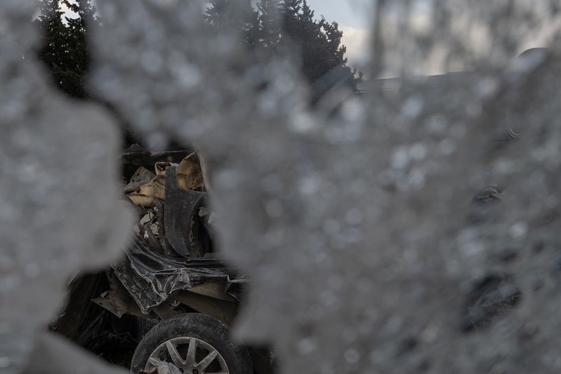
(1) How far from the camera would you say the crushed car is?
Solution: approx. 4.26 m
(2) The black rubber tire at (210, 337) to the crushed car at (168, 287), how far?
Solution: approx. 0.36 m
